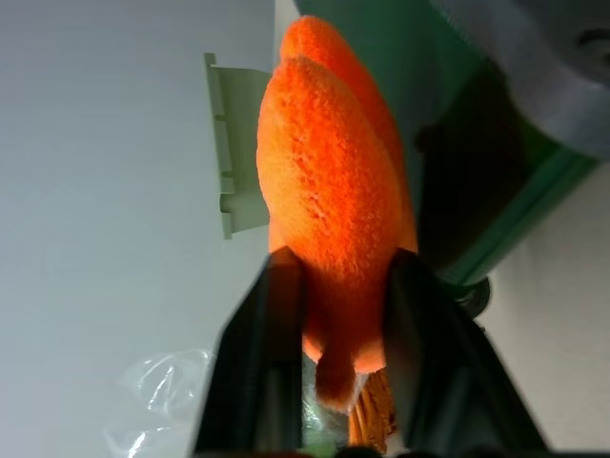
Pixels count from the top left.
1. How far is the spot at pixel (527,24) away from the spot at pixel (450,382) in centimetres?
8.0
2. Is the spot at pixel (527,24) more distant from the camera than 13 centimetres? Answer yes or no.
No.
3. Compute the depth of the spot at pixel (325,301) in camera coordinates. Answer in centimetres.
8.0
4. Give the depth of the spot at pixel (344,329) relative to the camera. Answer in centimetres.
8.2
